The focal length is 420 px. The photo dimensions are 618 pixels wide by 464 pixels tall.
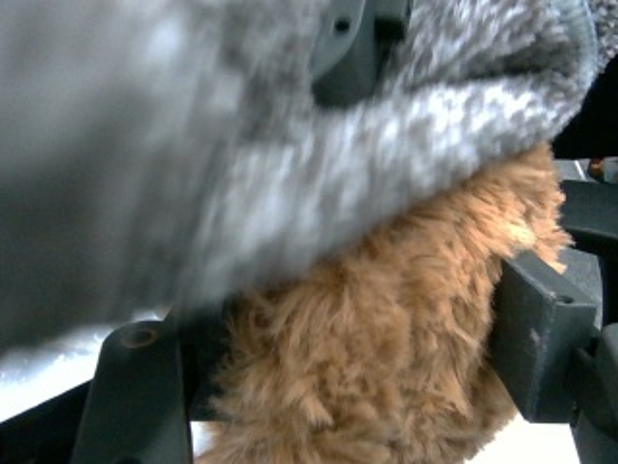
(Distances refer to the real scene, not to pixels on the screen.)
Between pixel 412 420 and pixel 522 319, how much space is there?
1.07 inches

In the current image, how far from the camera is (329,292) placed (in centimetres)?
6.9

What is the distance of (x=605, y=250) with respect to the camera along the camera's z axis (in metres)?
0.357

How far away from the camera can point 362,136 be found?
0.069 m

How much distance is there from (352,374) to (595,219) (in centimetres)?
38.8

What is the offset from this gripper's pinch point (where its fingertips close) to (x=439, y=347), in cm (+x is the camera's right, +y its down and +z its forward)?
(0.8, 1.4, -3.8)

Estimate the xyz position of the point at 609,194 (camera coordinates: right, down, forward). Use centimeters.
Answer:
(28.8, -3.6, 38.7)

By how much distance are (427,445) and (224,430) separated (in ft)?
0.123

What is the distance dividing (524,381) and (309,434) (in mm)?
40

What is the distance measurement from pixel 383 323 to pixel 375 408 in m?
0.015

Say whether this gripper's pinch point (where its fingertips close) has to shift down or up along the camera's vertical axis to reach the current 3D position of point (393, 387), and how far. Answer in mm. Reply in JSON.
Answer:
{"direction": "down", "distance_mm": 20}

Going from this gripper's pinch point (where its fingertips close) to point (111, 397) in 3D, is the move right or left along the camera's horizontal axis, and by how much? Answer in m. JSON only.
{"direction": "left", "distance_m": 0.043}

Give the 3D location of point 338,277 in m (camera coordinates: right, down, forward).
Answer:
(0.005, 0.007, 0.069)

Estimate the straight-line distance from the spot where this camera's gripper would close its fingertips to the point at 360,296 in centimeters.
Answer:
4.5

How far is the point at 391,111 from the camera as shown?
7.1 centimetres

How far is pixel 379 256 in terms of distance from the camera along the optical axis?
7.0cm

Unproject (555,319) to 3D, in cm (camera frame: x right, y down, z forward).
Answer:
(4.2, 1.5, 6.9)

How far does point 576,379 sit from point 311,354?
0.045 metres

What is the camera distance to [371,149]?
0.068 m

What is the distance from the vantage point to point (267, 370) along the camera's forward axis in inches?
2.76

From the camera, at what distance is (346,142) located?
6.8 cm

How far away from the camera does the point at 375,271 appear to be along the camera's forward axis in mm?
69
